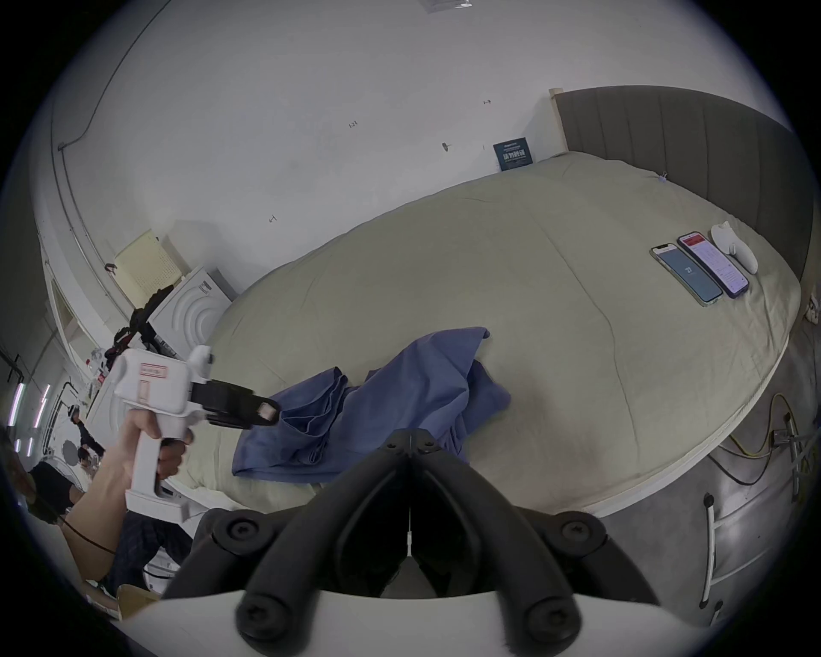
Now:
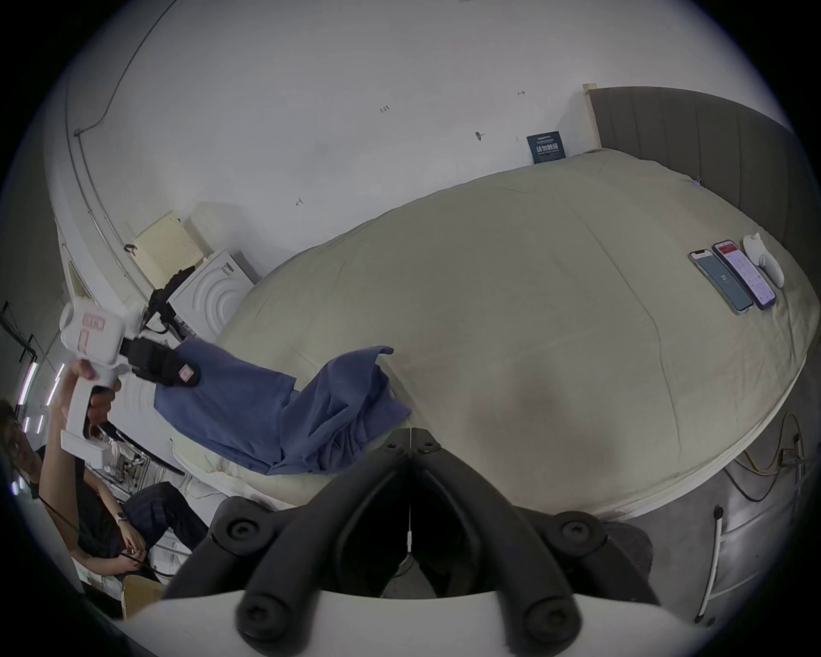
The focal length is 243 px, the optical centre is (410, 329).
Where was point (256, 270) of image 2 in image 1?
[233, 288]
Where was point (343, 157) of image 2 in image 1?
[313, 173]
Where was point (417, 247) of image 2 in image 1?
[381, 261]
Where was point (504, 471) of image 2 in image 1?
hidden
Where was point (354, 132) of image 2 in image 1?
[324, 148]
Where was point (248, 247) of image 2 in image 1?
[225, 265]
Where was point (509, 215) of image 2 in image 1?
[469, 224]
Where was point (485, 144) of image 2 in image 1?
[452, 154]
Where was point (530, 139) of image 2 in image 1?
[497, 147]
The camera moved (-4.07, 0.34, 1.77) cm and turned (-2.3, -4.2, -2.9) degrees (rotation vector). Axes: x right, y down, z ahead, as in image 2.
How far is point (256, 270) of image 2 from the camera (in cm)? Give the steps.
Match in image 1: (233, 288)
Lens distortion: too large to triangulate
Estimated depth ≈ 150.8 cm
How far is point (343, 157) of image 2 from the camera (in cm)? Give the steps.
Match in image 1: (313, 173)
Lens distortion: too large to triangulate
Estimated depth ≈ 97.2 cm
